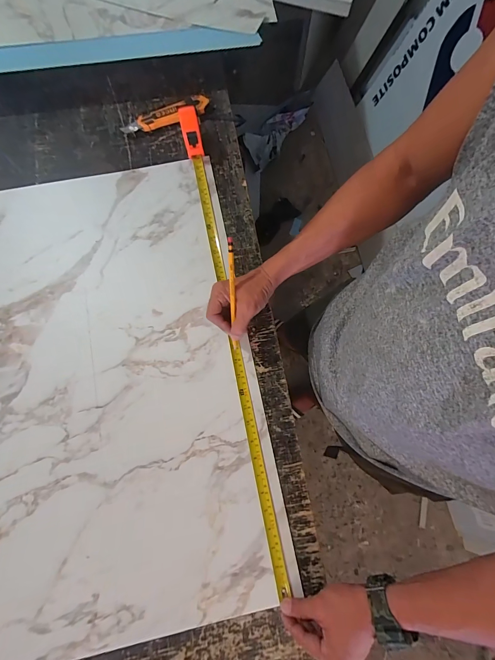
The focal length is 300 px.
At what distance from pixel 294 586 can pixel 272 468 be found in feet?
0.523

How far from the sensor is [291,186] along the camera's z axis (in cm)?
148.2

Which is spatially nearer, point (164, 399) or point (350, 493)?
point (164, 399)

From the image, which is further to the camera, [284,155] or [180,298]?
[284,155]

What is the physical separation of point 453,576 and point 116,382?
0.510 metres

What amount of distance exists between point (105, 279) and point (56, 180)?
234 mm

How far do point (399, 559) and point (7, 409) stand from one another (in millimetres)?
1468

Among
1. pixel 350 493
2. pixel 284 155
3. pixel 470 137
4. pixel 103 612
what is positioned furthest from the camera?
pixel 284 155

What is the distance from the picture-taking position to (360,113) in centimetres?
134.9

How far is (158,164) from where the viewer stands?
59.1cm

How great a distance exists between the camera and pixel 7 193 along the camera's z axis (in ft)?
1.881

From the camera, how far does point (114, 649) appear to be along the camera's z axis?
1.367 ft

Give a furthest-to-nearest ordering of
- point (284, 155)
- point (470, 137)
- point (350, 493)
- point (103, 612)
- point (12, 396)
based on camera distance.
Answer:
point (284, 155), point (350, 493), point (12, 396), point (103, 612), point (470, 137)

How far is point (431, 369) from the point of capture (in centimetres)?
26.7

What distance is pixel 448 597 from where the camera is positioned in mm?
319

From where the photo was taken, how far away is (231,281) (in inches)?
17.44

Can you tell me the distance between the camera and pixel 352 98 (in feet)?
4.358

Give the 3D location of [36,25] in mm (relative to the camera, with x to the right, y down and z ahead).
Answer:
(-482, -695, 687)

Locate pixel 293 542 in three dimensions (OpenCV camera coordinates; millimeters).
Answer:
(69, 320, 453)

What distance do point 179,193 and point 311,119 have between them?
4.242 ft

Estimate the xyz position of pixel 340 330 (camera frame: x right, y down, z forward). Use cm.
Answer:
(13.5, 0.1, 43.7)

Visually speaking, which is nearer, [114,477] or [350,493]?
[114,477]

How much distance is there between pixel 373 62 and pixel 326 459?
5.566 feet
